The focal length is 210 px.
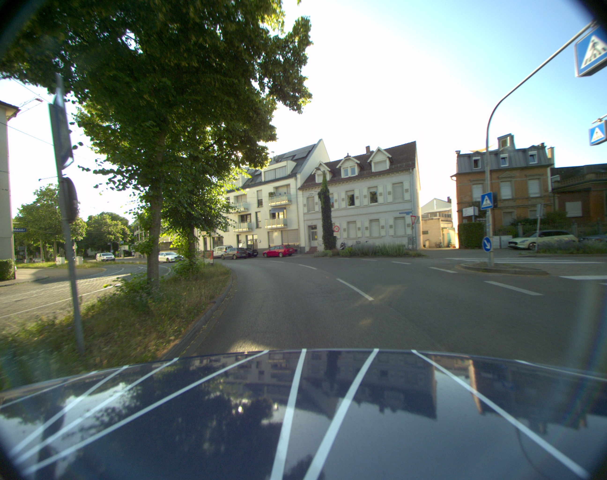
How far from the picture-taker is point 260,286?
813 cm

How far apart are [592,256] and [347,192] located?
60.1 ft

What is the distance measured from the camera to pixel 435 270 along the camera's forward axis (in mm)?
9335

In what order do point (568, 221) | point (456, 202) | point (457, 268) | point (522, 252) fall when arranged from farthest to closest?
point (456, 202), point (568, 221), point (522, 252), point (457, 268)

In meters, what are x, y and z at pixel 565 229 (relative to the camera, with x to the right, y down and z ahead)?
(23.44, -1.16, 19.17)

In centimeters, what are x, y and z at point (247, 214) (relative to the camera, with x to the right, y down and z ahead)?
(-901, -433, 3354)

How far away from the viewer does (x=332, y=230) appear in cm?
2094

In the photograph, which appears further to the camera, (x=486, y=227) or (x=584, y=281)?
(x=486, y=227)

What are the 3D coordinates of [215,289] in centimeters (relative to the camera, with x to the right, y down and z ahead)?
(-303, 159, 721)

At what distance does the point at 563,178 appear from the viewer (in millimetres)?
24272

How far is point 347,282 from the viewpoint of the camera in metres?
7.85

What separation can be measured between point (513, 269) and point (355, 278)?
6.29m

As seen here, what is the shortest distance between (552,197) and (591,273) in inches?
850

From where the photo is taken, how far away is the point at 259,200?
31808 mm

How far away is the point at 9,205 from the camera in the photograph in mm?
16373

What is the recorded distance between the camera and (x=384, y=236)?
22967 mm

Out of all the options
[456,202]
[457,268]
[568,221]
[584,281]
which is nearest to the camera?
[584,281]

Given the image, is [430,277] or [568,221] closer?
[430,277]

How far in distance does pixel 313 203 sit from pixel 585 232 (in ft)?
81.4

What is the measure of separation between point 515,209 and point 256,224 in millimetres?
30581

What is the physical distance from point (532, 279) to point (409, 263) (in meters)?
5.57

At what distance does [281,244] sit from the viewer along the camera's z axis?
2967 centimetres

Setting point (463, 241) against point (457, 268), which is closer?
point (457, 268)
